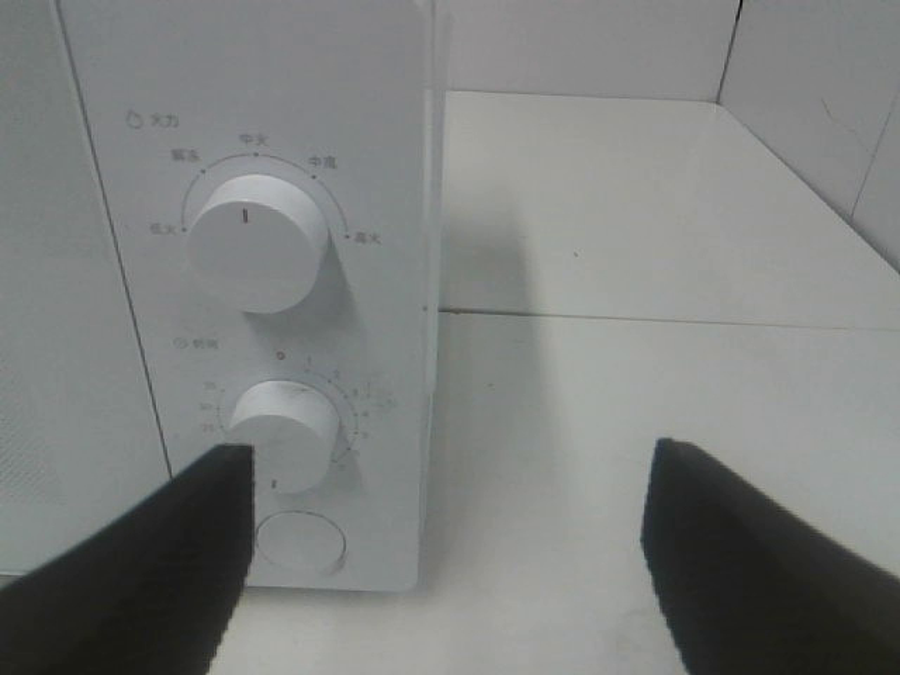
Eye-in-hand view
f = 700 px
Query: Is the 3 inches finger gap too small to fit the round button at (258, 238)? Write 1 for yes and 0 for no.
Result: 0
Query: In camera terms, the target is the round button at (258, 238): what left/right, up/down and forward/back move should the microwave at (220, 165) make to get there? (in inches) Count right and up and forward as positive.
Result: (0.5, -0.8, -0.3)
